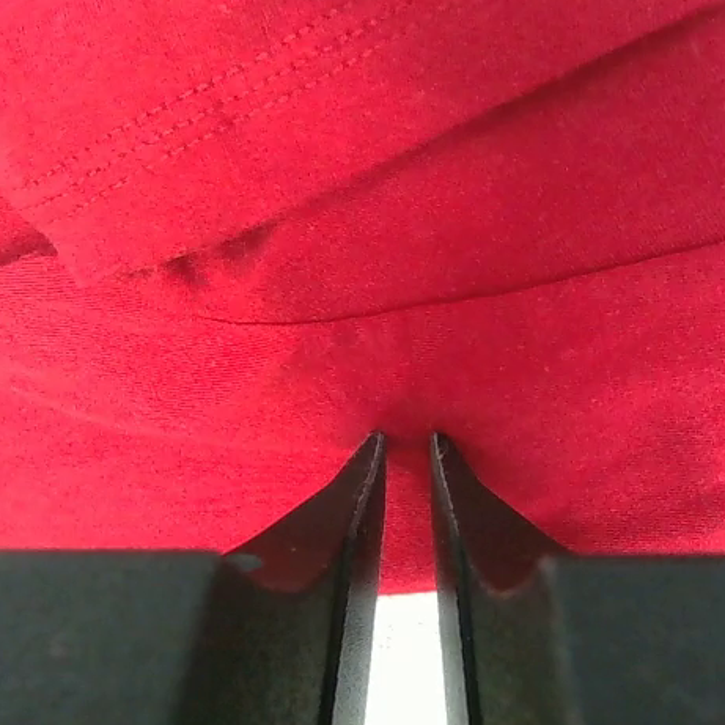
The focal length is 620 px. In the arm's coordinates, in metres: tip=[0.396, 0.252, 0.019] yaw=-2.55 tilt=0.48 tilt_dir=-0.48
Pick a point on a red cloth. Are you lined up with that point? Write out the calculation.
Red cloth: at (235, 227)
Spot straight below the gripper: (406, 446)
Offset right in the picture ≈ -0.031 m
Offset up in the picture ≈ 0.054 m
Picture right, in the arm's axes = (cos(yaw), sin(yaw)) = (cos(-2.55), sin(-2.55)) = (-0.830, -0.558)
Picture up, in the arm's axes = (-sin(yaw), cos(yaw)) = (0.558, -0.830)
Move = offset right × picture right + offset up × picture up = -0.031 × (-0.830, -0.558) + 0.054 × (0.558, -0.830) = (0.056, -0.028) m
Goal = tip + move = (0.396, 0.252) + (0.056, -0.028) = (0.452, 0.224) m
Length of the move = √(0.056² + (-0.028)²) = 0.063 m
Lined up (within 0.02 m)? 0.063 ≥ 0.02, so no
